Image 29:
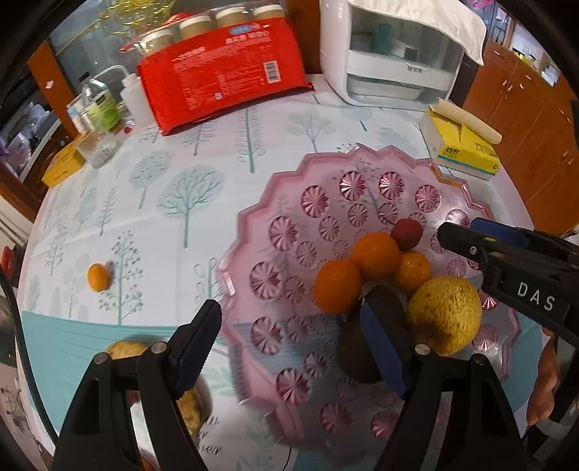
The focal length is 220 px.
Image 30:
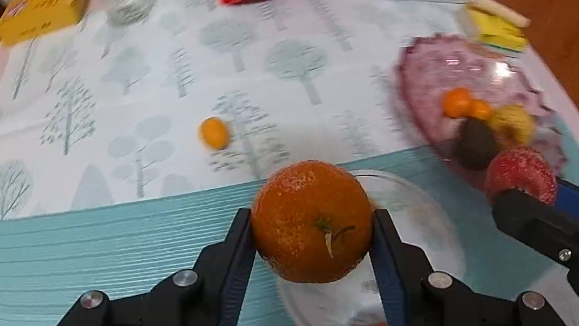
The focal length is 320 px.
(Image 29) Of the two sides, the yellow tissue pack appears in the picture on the right.
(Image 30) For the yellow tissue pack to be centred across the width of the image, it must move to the right.
